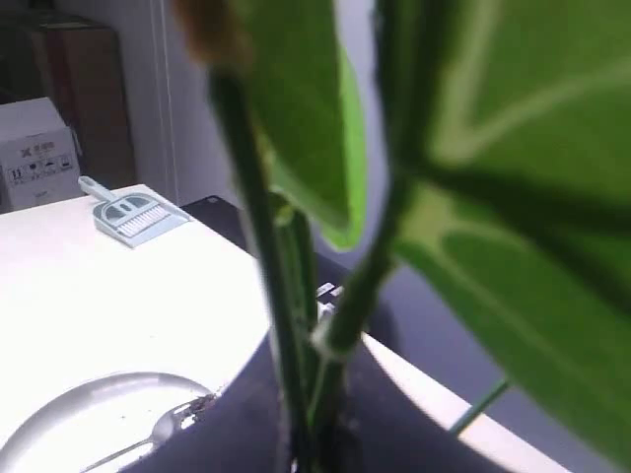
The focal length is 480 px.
Which of the spot at pixel (66, 253) and the spot at pixel (226, 353) is at the greater distance from the camera?
[a] the spot at pixel (66, 253)
[b] the spot at pixel (226, 353)
-> a
Which of the spot at pixel (149, 351) and the spot at pixel (341, 415) is at the greater distance from the camera?
[a] the spot at pixel (149, 351)
[b] the spot at pixel (341, 415)
-> a
Which of the spot at pixel (108, 439) and the spot at pixel (125, 216) is at the greater distance from the camera?
[a] the spot at pixel (125, 216)
[b] the spot at pixel (108, 439)
-> a
Say the depth of the spot at pixel (481, 380).
[a] 1710 mm
[b] 883 mm
-> b
Distance from the spot at pixel (481, 380) to the spot at pixel (66, 253)?
[a] 2350 mm
[b] 1073 mm
[c] 1588 mm
[d] 725 mm
-> d
Tell me how far it is between the spot at pixel (125, 216) and the spot at pixel (108, 439).
[a] 201 mm
[b] 289 mm
[c] 417 mm
[d] 139 mm
-> c
